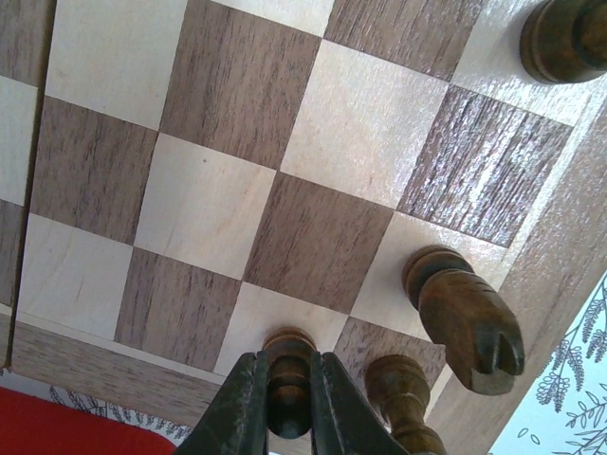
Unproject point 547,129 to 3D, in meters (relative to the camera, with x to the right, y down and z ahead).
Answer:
(0.055, -0.022, 0.095)

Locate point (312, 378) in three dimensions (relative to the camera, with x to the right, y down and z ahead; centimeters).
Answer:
(0.2, 2.9, 7.9)

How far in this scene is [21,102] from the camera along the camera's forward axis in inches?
3.69

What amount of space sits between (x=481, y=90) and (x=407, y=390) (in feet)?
0.242

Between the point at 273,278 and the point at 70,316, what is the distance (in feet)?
0.194

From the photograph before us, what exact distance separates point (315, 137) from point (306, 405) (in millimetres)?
59

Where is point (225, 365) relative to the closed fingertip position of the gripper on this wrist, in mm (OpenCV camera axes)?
(-19, 5, 20)

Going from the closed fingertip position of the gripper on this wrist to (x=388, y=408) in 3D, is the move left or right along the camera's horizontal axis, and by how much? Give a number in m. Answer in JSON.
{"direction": "right", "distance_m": 0.025}

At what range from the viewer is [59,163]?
98 mm

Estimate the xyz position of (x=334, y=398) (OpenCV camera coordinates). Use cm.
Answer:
(0.5, 2.9, 6.9)

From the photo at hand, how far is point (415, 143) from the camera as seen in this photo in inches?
3.78

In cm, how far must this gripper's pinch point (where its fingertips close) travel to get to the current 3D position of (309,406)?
0.9

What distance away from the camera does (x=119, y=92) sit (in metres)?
0.093

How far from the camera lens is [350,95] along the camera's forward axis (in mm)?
93

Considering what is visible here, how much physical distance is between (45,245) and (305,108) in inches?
3.03

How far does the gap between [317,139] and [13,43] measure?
0.073 meters

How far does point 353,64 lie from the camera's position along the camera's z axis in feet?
0.298

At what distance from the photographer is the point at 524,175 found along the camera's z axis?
9.8 centimetres

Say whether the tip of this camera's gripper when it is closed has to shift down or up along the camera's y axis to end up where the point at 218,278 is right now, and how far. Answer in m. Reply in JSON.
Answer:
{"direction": "up", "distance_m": 0.021}

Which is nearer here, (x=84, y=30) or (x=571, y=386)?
(x=84, y=30)

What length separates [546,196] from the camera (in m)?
0.100

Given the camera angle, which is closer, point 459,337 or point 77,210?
point 459,337

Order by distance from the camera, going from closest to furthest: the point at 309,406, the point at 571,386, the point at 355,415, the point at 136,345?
the point at 355,415, the point at 309,406, the point at 136,345, the point at 571,386

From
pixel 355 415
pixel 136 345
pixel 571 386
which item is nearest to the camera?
pixel 355 415

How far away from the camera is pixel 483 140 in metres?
0.096

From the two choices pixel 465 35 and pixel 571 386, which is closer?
pixel 465 35

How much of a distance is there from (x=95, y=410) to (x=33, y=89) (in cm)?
12.2
